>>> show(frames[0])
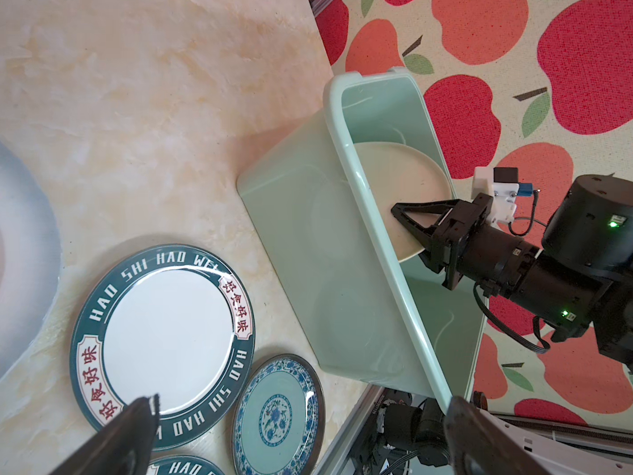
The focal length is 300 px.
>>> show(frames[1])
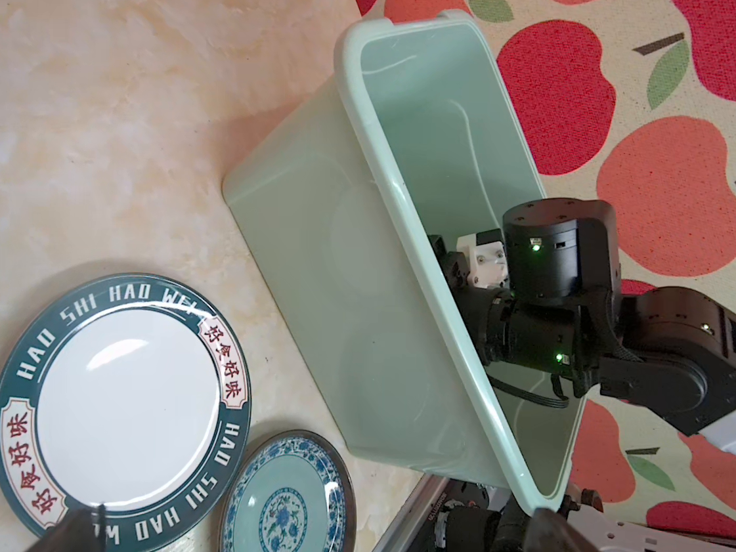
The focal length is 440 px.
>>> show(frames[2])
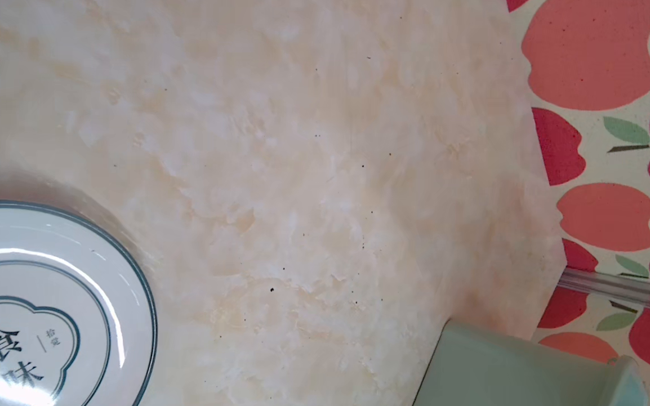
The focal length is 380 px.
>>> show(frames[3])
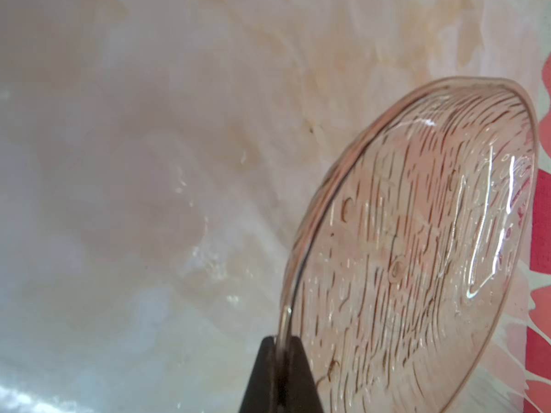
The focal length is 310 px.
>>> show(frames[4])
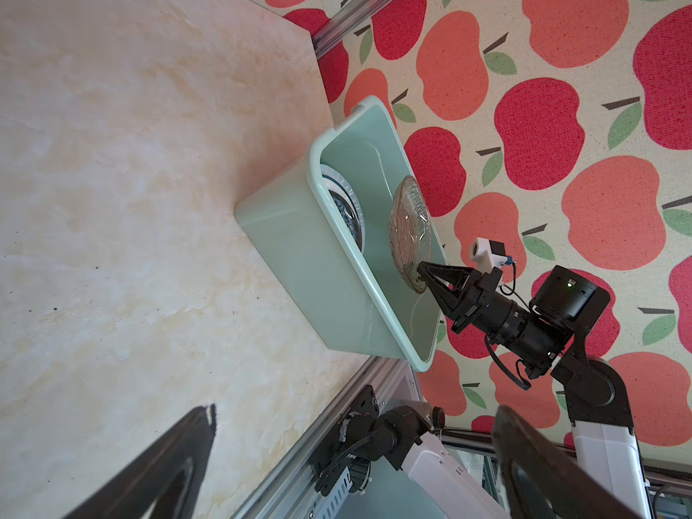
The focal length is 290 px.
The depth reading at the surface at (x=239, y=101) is 18.9 inches.
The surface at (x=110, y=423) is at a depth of 11.7 inches.
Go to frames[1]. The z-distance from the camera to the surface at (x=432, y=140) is 20.1 inches.
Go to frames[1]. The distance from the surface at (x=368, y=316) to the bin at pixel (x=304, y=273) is 2.7 inches.
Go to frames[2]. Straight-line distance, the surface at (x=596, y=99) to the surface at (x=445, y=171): 10.6 inches.
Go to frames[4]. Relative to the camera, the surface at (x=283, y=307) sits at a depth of 19.0 inches.
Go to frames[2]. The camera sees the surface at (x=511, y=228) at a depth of 27.4 inches.
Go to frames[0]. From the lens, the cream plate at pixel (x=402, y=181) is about 15.3 inches away.
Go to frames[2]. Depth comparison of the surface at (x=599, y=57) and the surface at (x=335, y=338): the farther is the surface at (x=599, y=57).
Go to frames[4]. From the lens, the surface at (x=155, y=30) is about 15.4 inches away.
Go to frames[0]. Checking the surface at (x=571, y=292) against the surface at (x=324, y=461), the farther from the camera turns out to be the surface at (x=324, y=461).
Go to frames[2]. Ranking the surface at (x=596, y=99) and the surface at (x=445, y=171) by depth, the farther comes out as the surface at (x=596, y=99).
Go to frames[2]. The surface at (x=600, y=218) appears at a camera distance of 32.0 inches.
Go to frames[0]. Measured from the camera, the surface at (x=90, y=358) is 9.5 inches away.
